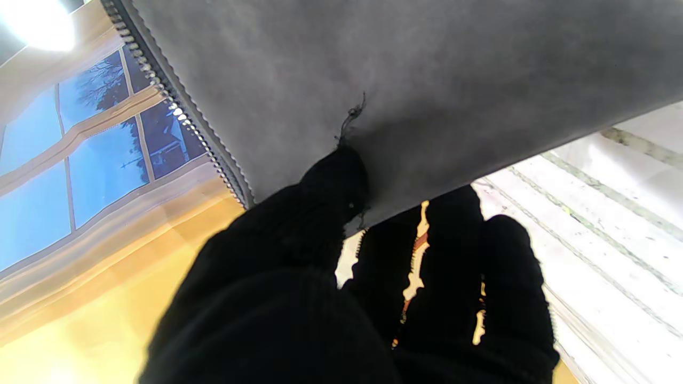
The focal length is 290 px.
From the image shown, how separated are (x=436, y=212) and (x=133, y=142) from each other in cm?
80.6

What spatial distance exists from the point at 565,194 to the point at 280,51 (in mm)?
230

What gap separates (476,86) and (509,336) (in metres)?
0.088

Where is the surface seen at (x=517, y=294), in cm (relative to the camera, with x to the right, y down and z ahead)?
(6.3, 3.6, 10.3)

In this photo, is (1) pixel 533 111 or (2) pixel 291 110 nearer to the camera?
(1) pixel 533 111

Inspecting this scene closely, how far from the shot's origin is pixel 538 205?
264 millimetres

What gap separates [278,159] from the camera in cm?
13.8

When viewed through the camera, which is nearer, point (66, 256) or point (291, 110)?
point (291, 110)

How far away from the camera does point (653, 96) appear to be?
0.093 m

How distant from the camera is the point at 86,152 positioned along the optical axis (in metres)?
0.739

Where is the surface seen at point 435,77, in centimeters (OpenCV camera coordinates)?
(3.5, -4.3, 10.8)

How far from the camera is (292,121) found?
129 mm

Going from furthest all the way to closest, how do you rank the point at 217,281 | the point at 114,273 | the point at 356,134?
1. the point at 114,273
2. the point at 356,134
3. the point at 217,281

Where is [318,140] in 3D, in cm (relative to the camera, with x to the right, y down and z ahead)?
(-0.9, -2.4, 12.9)

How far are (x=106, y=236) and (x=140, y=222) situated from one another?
3.25 inches

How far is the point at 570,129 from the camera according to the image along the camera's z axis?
10.3 cm

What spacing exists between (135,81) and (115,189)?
0.355 meters

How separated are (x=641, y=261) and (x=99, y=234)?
811 mm

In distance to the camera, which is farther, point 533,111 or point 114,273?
point 114,273

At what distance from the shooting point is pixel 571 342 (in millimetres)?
372

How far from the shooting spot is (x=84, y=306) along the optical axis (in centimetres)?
55.5

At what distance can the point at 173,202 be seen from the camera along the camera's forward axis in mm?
582

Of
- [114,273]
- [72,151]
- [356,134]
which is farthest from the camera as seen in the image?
[72,151]
